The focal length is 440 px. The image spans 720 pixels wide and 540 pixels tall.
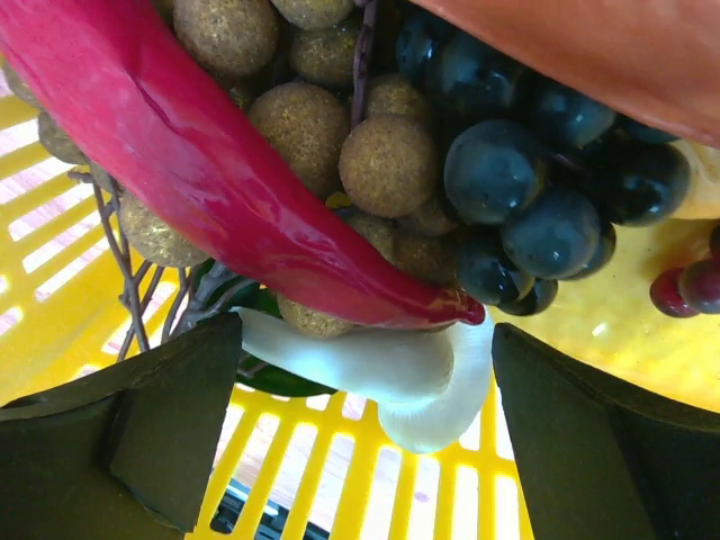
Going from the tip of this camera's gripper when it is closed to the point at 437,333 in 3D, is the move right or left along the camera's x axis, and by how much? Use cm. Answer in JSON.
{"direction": "right", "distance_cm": 2.2}

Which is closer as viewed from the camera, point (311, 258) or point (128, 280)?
point (311, 258)

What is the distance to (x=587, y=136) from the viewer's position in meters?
0.080

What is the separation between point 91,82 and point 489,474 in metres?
0.163

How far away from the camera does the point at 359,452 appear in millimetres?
159

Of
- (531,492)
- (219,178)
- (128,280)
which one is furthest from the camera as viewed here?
(128,280)

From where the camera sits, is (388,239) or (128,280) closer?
(388,239)

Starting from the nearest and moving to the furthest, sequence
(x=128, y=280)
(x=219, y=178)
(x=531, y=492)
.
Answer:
(x=219, y=178)
(x=531, y=492)
(x=128, y=280)

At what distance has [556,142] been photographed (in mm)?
82

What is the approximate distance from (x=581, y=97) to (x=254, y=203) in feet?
0.203

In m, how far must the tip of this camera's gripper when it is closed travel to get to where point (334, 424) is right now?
0.045

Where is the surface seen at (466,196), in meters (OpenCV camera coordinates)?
(0.018, -0.014, 0.080)

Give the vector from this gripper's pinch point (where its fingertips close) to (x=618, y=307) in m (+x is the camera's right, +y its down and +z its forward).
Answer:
(0.108, -0.004, 0.036)

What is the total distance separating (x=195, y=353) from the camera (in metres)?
0.111

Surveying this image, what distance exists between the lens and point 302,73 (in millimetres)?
108

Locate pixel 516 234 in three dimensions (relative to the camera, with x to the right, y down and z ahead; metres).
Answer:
(0.029, -0.008, 0.084)

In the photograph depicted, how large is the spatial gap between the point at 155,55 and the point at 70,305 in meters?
0.133

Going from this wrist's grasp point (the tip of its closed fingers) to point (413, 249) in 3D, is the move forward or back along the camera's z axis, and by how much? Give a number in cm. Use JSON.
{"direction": "back", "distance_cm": 3.6}

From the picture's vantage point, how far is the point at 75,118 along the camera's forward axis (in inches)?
3.16

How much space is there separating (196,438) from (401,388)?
0.057 m

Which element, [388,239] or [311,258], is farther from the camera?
[388,239]

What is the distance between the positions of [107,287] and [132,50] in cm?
13.8

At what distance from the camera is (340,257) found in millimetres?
90

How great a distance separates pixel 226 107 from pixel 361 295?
0.151 ft

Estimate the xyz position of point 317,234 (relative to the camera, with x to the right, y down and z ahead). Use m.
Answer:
(-0.010, -0.008, 0.088)

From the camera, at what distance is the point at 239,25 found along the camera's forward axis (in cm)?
8.9

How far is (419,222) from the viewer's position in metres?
0.108
